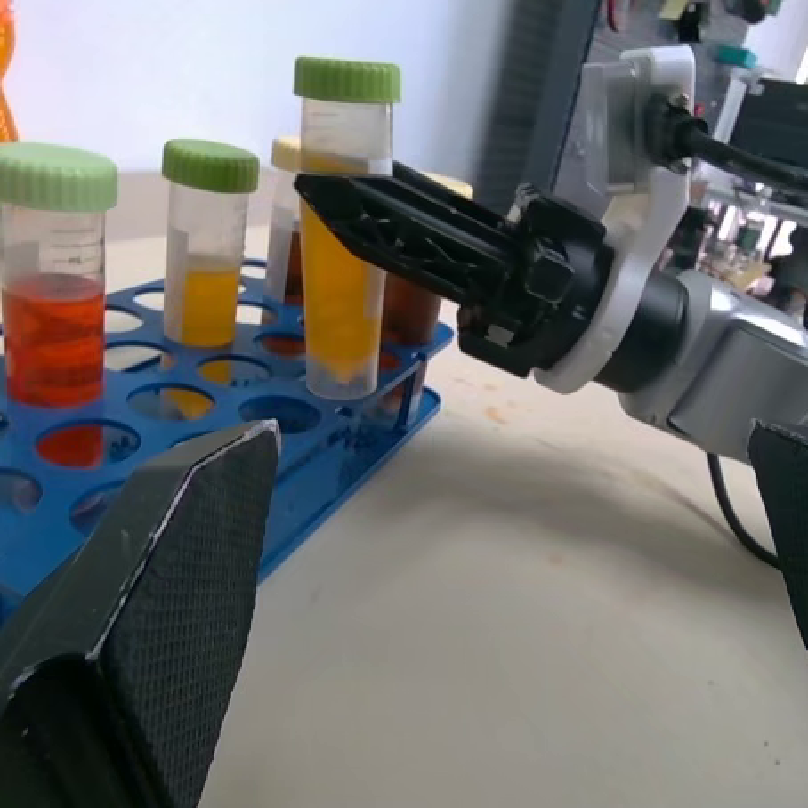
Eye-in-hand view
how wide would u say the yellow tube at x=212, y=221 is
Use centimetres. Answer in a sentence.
The real-world width of the yellow tube at x=212, y=221 is close to 2.8 centimetres.

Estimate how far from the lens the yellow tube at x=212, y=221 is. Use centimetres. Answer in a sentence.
The distance from the camera to the yellow tube at x=212, y=221 is 25.7 centimetres.

